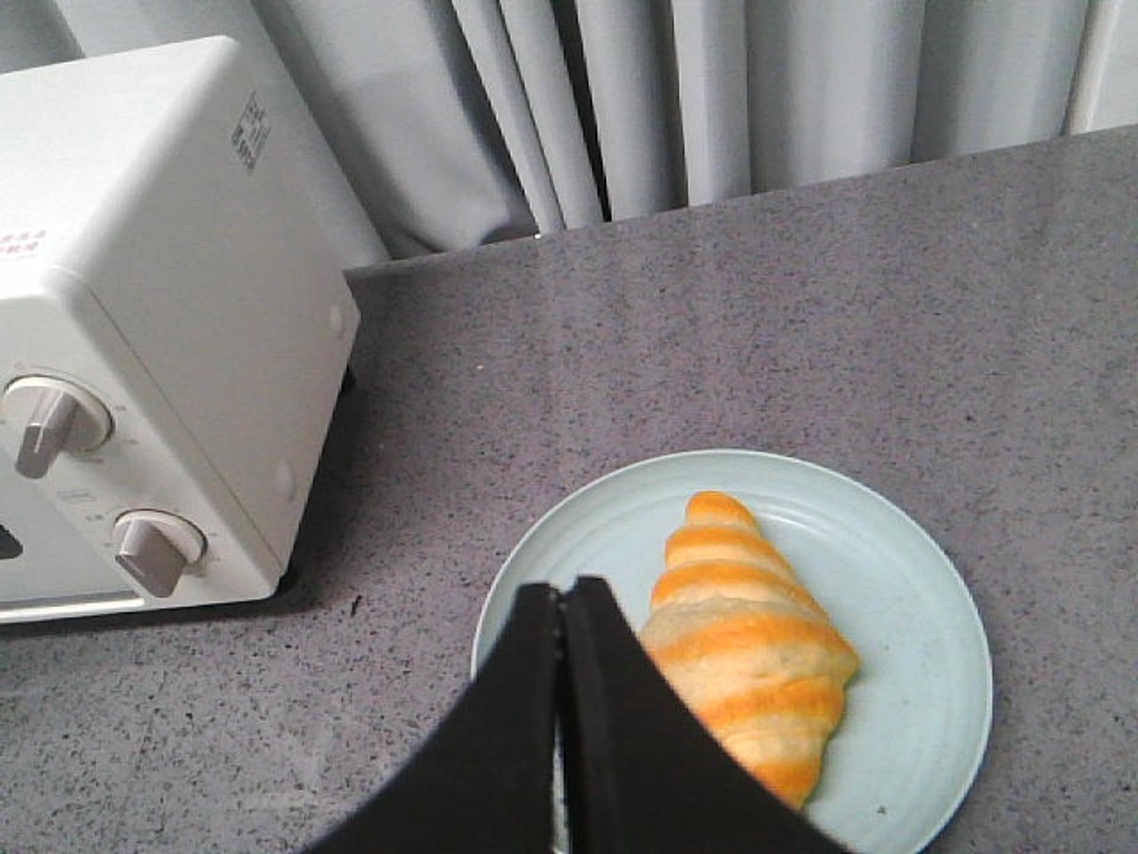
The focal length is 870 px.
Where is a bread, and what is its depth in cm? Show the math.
Location: (740, 639)
Endpoints: (667, 542), (823, 747)
Apparent size = √((823 − 667)² + (747 − 542)²) = 258 px
Real size ≈ 10.3 cm
Distance = focal length × real size / apparent size = 870 × 10.3 / 258 = 34.7 cm
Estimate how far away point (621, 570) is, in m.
0.407
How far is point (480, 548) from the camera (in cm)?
43.7
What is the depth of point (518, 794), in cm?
6.8
